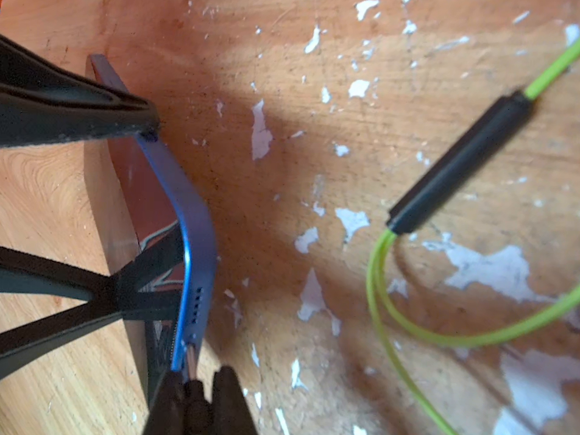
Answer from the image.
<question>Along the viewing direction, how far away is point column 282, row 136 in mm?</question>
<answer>Its depth is about 136 millimeters.</answer>
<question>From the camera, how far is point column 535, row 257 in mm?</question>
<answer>95 millimeters from the camera.</answer>
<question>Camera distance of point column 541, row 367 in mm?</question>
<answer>Depth: 94 millimeters.</answer>
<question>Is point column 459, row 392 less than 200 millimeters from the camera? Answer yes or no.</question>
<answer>yes</answer>
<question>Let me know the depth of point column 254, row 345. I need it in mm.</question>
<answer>The depth is 137 millimeters.</answer>
